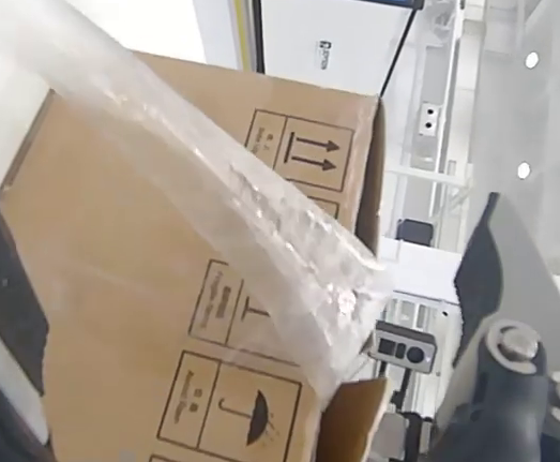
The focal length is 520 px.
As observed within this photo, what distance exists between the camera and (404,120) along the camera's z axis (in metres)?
6.52

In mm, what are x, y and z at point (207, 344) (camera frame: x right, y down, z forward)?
(-28, 44, 205)

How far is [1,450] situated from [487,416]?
6.6 centimetres

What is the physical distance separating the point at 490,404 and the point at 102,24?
0.926 feet

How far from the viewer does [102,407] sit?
0.20m

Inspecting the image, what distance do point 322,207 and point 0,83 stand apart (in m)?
0.15

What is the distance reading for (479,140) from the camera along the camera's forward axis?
21.863ft

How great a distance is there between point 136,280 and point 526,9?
7.62m

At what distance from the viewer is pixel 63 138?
0.23 m

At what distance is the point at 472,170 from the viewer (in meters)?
6.77

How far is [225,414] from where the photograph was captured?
0.645 ft

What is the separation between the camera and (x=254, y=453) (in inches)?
7.60

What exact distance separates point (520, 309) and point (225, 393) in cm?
12.9

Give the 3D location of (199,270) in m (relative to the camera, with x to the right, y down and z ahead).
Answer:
(-0.033, 0.016, 0.214)

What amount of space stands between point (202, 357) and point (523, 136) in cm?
724.6

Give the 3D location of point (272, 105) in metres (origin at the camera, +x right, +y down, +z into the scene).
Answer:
(-0.003, -0.060, 0.241)

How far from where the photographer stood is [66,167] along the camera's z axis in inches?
8.97

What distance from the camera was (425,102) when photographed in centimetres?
650.6
